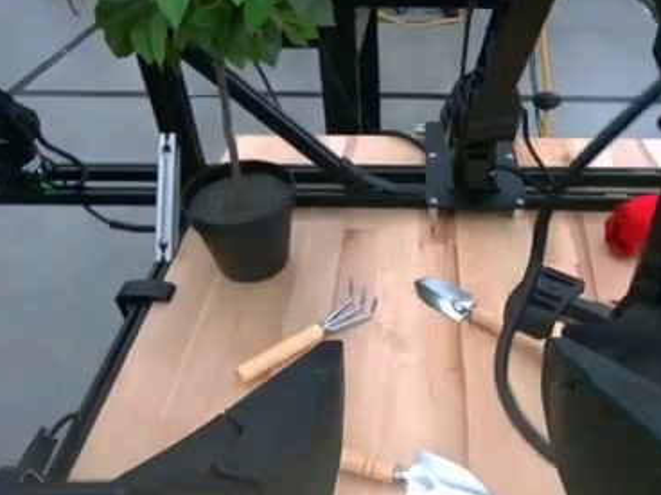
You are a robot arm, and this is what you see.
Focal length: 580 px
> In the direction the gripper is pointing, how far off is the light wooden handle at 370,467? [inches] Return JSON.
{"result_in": 11.2}
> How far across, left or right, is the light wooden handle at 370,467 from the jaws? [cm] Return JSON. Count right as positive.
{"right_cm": -2.7}
